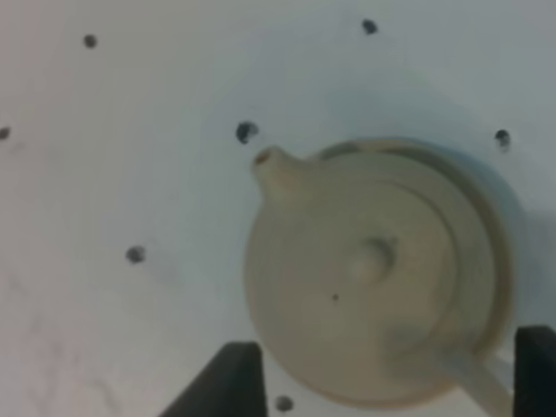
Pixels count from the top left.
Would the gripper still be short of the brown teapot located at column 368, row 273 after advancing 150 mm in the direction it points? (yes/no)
no

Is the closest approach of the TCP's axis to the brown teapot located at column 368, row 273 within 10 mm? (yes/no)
no

